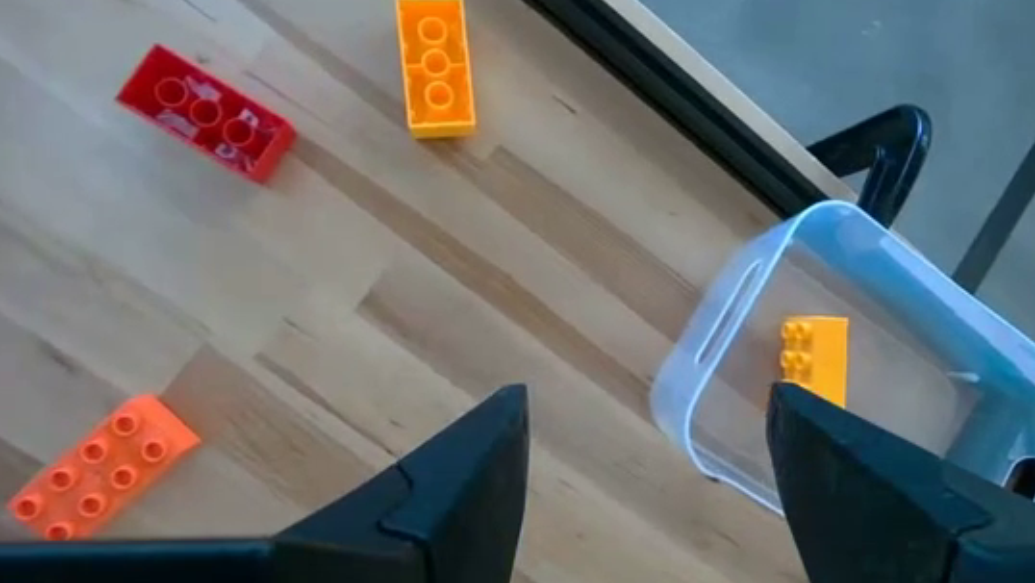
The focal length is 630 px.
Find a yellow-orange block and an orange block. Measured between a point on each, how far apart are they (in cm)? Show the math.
Yellow-orange block: pixel (812, 337), depth ≈ 32.8 cm
Orange block: pixel (112, 466), depth ≈ 26.5 cm
Gap in the image plane ≈ 32.6 cm
Depth gap = 32.8 - 26.5 = 6.3 cm
Straight-line distance = √(gap in the image plane² + depth gap²) = √(32.6² + 6.3²) = 33.2 cm
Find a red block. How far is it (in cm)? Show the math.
Pixel: (172, 93)
Opposite edges: (190, 143), (225, 85)
Apparent span = √((225 - 190)² + (143 - 85)²) = 68 px
Real span ≈ 3.0 cm
Distance = focal length · real span / apparent span = 630 · 3.0 / 68 = 27.8 cm
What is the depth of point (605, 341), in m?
0.339
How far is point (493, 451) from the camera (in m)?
0.081
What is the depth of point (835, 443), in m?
0.080
